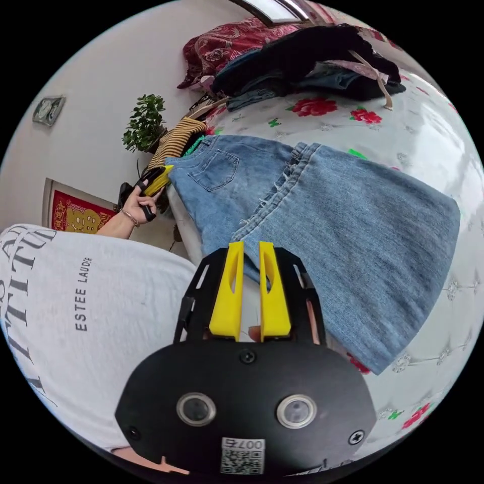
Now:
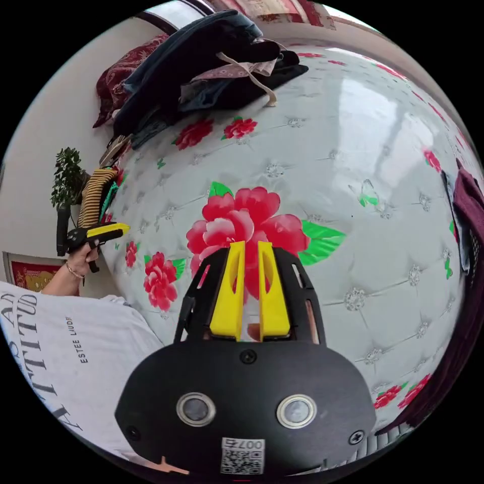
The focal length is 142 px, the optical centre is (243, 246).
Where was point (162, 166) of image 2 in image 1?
[277, 125]
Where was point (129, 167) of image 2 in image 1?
[223, 125]
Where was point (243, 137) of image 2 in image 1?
[372, 124]
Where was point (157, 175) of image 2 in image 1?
[271, 131]
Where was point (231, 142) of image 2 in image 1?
[361, 124]
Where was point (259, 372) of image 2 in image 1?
on the gripper
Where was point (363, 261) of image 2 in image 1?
out of view
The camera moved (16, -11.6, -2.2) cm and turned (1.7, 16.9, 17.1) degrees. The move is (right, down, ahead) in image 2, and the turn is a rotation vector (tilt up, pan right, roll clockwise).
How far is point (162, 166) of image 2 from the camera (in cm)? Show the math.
Same point in image 1: (277, 125)
Lens distortion: too large to triangulate
Depth by eye: about 39.9 cm
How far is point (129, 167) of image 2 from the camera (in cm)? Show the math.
Same point in image 1: (223, 125)
Lens distortion: too large to triangulate
Depth by eye: about 53.3 cm
